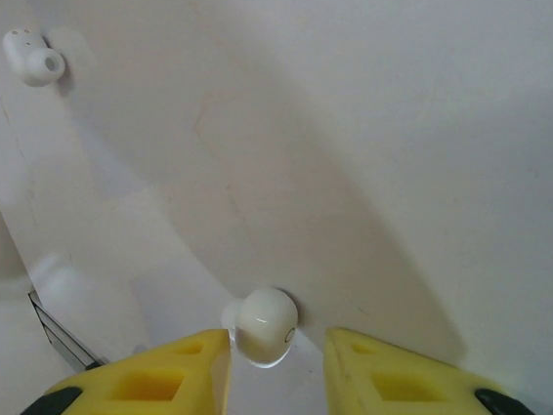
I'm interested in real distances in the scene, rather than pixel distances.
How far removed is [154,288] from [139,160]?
6.1 centimetres

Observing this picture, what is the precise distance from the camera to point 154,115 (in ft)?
0.370

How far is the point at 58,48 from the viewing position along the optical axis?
0.145m

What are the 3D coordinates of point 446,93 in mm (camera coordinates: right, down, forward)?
(24, -16, 55)

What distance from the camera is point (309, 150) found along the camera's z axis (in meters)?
0.076

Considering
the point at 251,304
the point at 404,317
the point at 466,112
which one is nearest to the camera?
the point at 466,112

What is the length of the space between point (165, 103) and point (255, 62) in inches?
1.52

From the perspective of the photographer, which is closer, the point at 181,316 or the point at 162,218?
the point at 162,218

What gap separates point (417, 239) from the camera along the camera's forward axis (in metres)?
0.066

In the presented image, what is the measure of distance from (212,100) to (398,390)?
0.074 m

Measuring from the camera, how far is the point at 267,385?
0.404ft

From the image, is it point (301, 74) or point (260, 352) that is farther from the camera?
point (260, 352)

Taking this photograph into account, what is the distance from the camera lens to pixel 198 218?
115mm

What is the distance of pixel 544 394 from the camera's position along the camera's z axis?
6.0 centimetres

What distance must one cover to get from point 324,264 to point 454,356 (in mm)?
30

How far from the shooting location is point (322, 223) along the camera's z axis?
0.081 m

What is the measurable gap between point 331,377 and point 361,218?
3.8cm

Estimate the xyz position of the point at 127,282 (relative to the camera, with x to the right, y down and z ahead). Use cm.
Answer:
(-7.3, 3.7, 18.6)

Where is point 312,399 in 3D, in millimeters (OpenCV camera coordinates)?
(10, 54, 107)

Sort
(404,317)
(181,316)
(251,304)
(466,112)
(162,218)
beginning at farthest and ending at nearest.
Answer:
(181,316), (162,218), (251,304), (404,317), (466,112)

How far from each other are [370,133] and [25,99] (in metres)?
0.202

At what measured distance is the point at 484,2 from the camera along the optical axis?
4.8 cm

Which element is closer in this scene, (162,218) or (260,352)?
(260,352)
